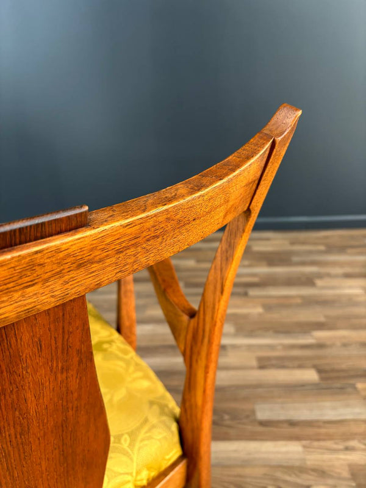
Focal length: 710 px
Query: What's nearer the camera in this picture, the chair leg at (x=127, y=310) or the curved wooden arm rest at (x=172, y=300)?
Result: The curved wooden arm rest
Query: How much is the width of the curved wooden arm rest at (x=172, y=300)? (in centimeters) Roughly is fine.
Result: Approx. 4 cm
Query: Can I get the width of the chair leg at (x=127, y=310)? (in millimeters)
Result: Approx. 39 mm
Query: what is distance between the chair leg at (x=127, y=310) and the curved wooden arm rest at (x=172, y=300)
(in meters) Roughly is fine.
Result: Approx. 0.28 m
